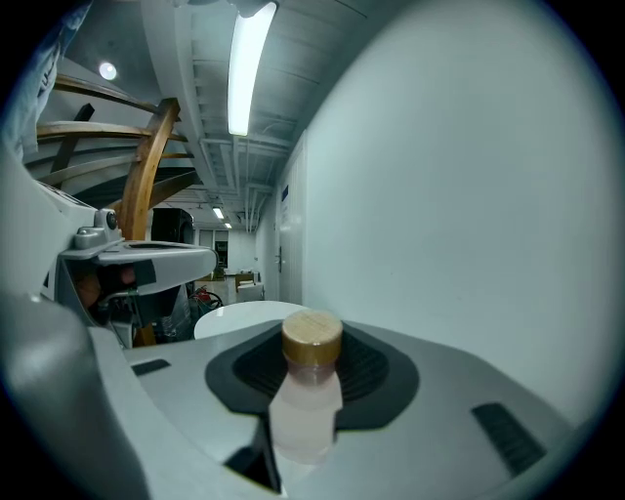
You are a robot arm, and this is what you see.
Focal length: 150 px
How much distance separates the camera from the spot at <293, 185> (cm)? 110.7 centimeters
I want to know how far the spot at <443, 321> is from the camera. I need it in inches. 8.8 inches
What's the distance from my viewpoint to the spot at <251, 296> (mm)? 2715 millimeters
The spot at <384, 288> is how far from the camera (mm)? 376 millimeters
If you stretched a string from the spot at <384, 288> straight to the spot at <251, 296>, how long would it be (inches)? 113.0 inches
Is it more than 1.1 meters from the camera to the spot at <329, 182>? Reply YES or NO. NO
